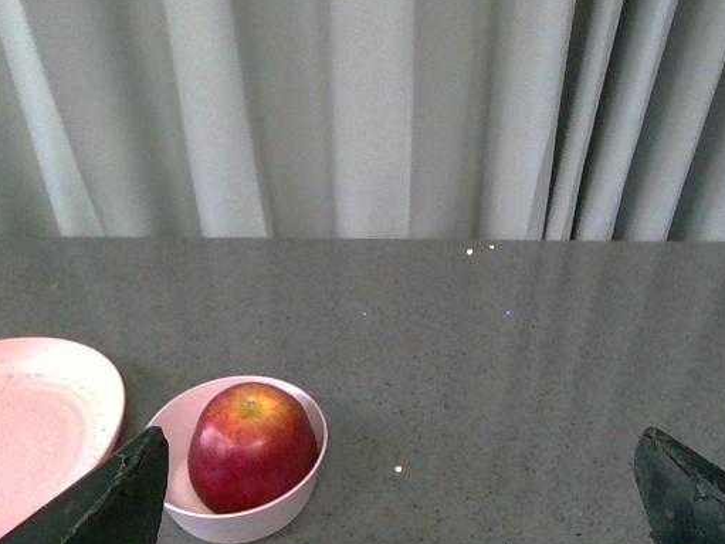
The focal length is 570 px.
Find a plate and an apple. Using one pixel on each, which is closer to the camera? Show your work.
Plate: pixel (6, 419), depth ≈ 44.6 cm
Apple: pixel (251, 450), depth ≈ 33.5 cm
Comparison: 33.5 < 44.6
Answer: apple
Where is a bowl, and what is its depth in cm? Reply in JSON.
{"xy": [248, 526], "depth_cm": 33.7}
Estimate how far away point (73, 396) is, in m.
0.468
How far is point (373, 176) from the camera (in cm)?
68.3
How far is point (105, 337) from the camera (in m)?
0.552
